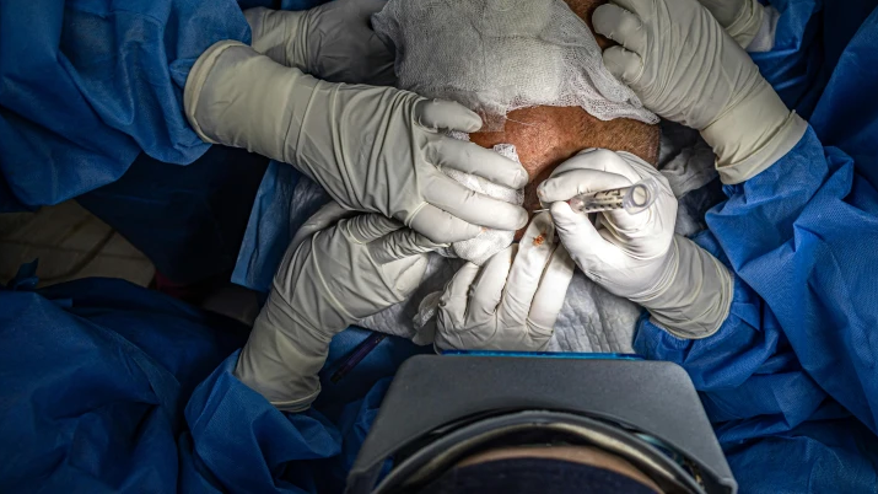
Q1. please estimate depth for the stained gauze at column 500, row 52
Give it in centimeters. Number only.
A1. 44.7

